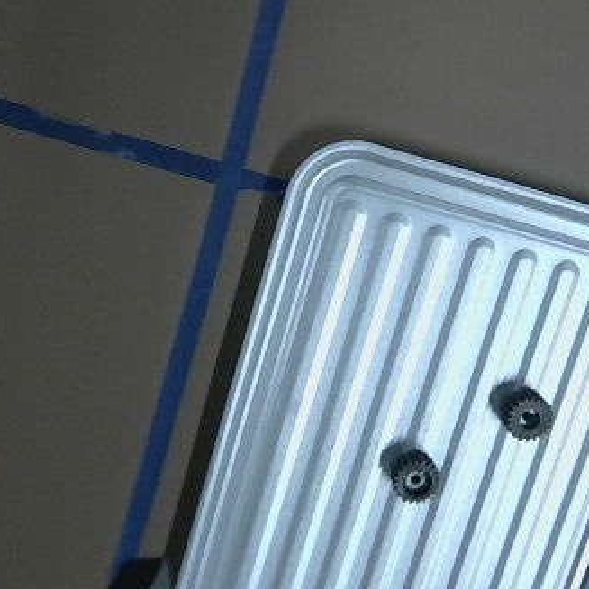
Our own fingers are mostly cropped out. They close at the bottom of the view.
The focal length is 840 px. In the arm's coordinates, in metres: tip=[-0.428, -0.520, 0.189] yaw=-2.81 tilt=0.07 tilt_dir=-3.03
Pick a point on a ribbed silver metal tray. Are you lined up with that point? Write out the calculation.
Ribbed silver metal tray: pixel (353, 290)
Spot straight below the gripper: (349, 342)
Error right in the picture ~ 0.003 m
Error up in the picture ~ 0.023 m
Picture right, in the arm's axes = (cos(yaw), sin(yaw)) = (cos(-2.81), sin(-2.81)) = (-0.946, -0.326)
Picture up, in the arm's axes = (-sin(yaw), cos(yaw)) = (0.326, -0.946)
Move = error right * picture right + error up * picture up = 0.003 * (-0.946, -0.326) + 0.023 * (0.326, -0.946) = (0.005, -0.023) m
Goal = tip + move = (-0.428, -0.520) + (0.005, -0.023) = (-0.423, -0.543) m
Length of the move = sqrt(0.005**2 + (-0.023)**2) = 0.024 m
Lined up (within 0.02 m)? 0.024 >= 0.02, so no
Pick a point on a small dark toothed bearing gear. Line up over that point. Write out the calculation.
Small dark toothed bearing gear: pixel (413, 476)
Spot straight below the gripper: (349, 342)
Error right in the picture ~ 0.028 m
Error up in the picture ~ -0.064 m
Picture right, in the arm's axes = (cos(yaw), sin(yaw)) = (cos(-2.81), sin(-2.81)) = (-0.946, -0.326)
Picture up, in the arm's axes = (-sin(yaw), cos(yaw)) = (0.326, -0.946)
Move = error right * picture right + error up * picture up = 0.028 * (-0.946, -0.326) + (-0.064) * (0.326, -0.946) = (-0.047, 0.051) m
Goal = tip + move = (-0.428, -0.520) + (-0.047, 0.051) = (-0.475, -0.469) m
Length of the move = sqrt((-0.047)**2 + 0.051**2) = 0.069 m
Lined up before the move (within 0.02 m)? 0.069 >= 0.02, so no
